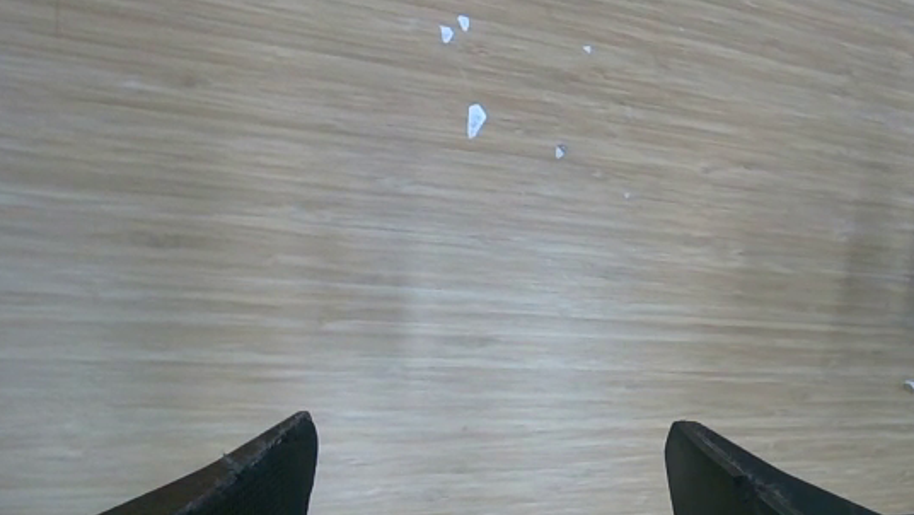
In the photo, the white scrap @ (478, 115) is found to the left of the gripper.
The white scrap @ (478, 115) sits 33 cm from the camera.
